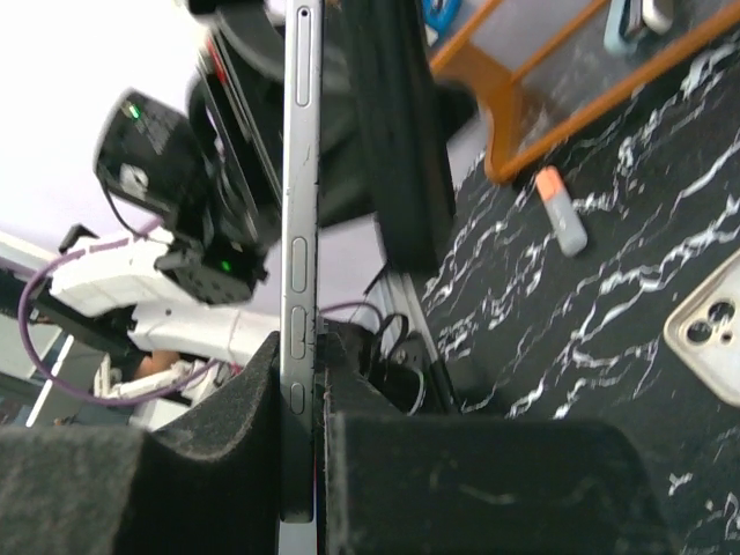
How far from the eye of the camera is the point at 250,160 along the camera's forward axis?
0.223 metres

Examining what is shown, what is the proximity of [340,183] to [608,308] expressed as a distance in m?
0.300

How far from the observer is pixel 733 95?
0.394 m

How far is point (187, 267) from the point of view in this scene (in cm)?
33.7

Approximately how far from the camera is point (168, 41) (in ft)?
2.034

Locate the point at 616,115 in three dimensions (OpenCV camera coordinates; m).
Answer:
(0.236, -0.156, 0.500)

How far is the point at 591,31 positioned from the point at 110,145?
54.1cm

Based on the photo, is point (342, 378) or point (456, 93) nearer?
point (342, 378)

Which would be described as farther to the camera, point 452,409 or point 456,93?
point 452,409

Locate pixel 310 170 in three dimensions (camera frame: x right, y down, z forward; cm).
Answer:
(-1.2, -2.2, 10.2)

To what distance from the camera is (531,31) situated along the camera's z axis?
0.660m

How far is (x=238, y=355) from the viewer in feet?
1.652

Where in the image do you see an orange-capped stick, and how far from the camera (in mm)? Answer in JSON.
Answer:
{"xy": [557, 213], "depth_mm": 489}

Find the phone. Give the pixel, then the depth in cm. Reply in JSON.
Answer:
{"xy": [301, 221], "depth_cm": 10.2}

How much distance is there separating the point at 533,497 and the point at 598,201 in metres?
0.487

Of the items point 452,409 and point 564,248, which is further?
point 452,409

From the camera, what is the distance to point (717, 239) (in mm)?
354

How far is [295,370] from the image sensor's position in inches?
4.00

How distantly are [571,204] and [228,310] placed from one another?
0.354 metres
